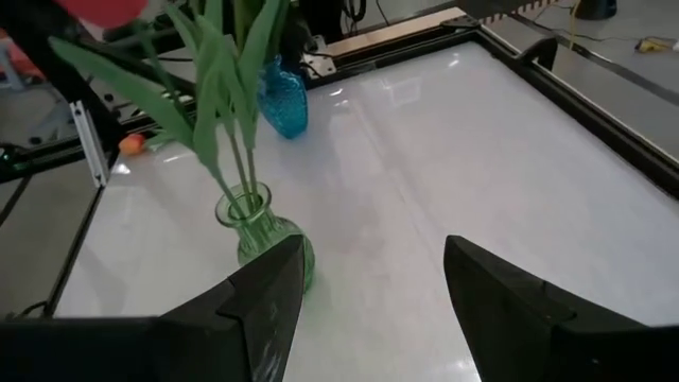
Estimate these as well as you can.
Q1. Quick check: how far is the spot at column 466, row 137 from the spot at column 167, row 121?
A: 152.2 cm
B: 41.3 cm
C: 292.0 cm
D: 79.3 cm
A1. B

Q2. Say whether the spot at column 312, row 312 is located less than 20 cm from the camera that shot this.
A: No
B: Yes
A2. A

Q3. Let me know the depth of the spot at column 575, row 35.
A: 444.1 cm
B: 1634.8 cm
C: 852.1 cm
D: 231.5 cm
A3. D

Q4. What distance separates the spot at column 624, row 83 from the camera?
A: 119.8 cm
B: 291.0 cm
C: 453.4 cm
D: 186.7 cm
A4. D

Q5. Which object lies further away from the lens, the spot at column 466, row 137 or the spot at column 167, row 121?
A: the spot at column 466, row 137
B: the spot at column 167, row 121
A5. A

Q6. Say how far the spot at column 624, row 83 is from the spot at column 590, row 267.
A: 212.2 cm
B: 400.1 cm
A6. A

Q7. Please report the distance between the lens and the spot at column 590, row 267.
A: 65.3 cm
B: 129.1 cm
C: 16.7 cm
D: 33.0 cm
A7. D

